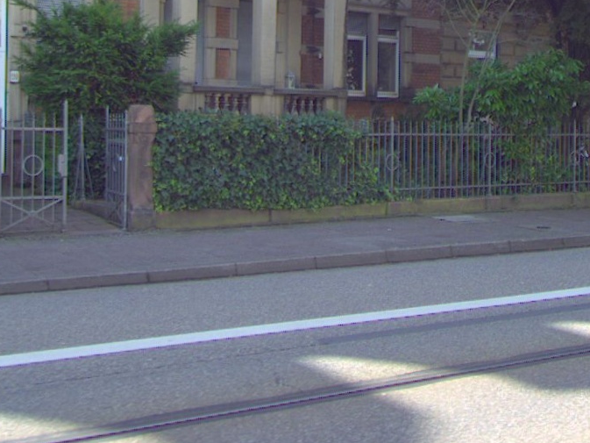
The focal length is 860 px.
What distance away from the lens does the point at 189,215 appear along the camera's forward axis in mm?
11617

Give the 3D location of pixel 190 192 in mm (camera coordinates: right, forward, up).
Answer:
(-1416, 11609, 375)

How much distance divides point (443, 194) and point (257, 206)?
139 inches

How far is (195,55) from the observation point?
1807cm

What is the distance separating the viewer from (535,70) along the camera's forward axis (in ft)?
47.4

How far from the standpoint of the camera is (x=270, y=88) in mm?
16722

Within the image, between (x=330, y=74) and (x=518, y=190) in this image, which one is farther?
(x=330, y=74)

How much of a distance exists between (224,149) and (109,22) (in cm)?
290

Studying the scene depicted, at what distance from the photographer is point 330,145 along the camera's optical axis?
12829 millimetres

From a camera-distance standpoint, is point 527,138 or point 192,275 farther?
point 527,138

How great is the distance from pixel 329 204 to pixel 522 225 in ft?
9.05

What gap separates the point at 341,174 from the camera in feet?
42.9

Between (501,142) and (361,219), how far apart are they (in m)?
3.92

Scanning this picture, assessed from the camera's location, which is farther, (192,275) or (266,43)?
(266,43)

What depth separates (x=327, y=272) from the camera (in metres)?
8.75

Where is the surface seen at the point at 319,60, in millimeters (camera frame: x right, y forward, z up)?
(500, 17638, 3204)

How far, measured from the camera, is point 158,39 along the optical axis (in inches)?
538

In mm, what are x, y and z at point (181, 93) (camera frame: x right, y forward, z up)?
(-2102, 15715, 2272)

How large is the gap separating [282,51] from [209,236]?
9.30m

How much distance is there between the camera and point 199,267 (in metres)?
8.94

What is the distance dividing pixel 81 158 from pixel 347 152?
4.08m

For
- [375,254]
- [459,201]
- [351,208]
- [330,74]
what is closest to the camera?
[375,254]

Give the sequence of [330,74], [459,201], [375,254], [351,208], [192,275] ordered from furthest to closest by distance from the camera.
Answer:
[330,74]
[459,201]
[351,208]
[375,254]
[192,275]
